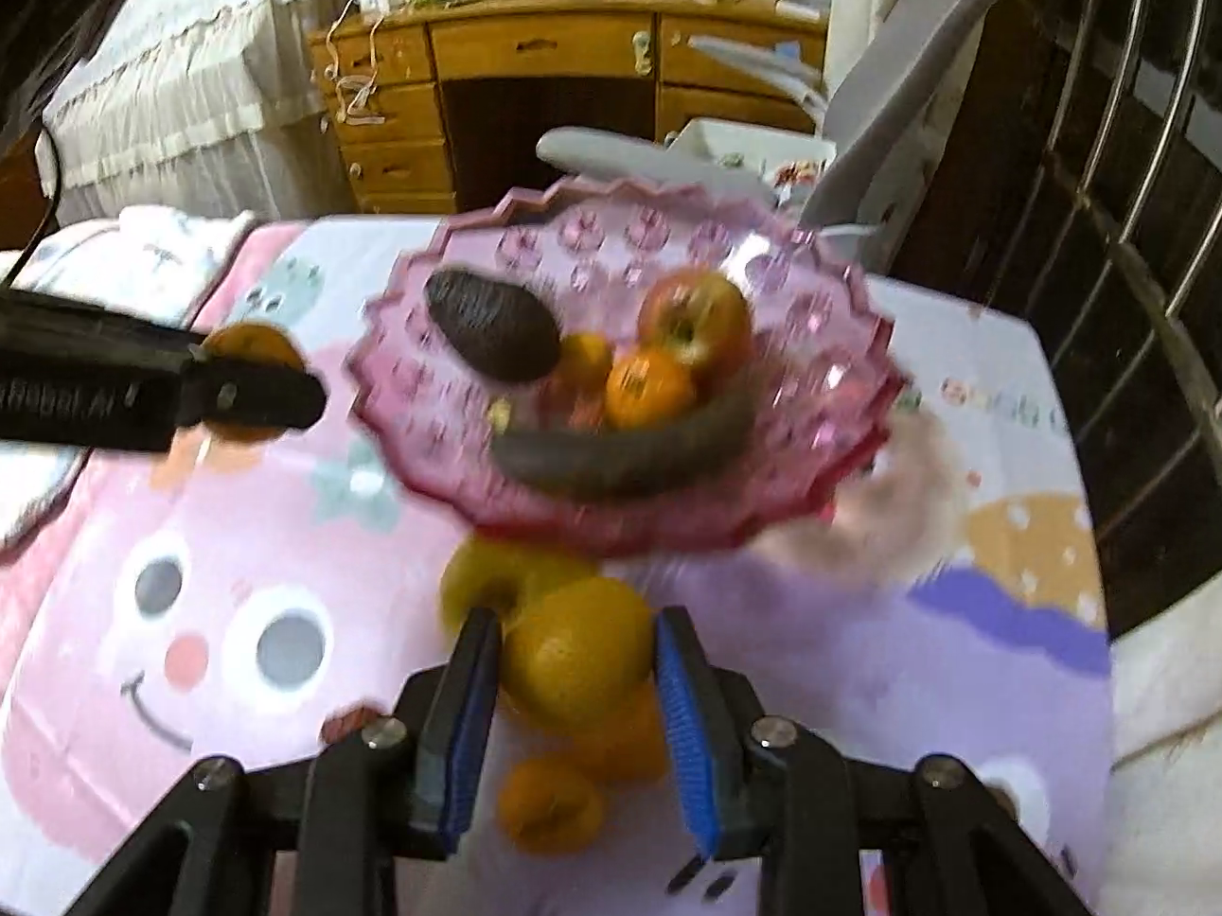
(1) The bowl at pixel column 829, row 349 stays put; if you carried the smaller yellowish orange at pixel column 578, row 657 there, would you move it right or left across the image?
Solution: right
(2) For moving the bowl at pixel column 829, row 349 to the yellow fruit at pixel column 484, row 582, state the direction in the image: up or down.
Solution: down
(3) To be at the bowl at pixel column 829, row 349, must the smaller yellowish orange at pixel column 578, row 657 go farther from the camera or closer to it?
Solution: farther
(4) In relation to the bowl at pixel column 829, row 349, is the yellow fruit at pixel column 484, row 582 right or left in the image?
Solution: left
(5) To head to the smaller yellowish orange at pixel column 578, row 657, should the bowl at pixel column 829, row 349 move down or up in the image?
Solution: down
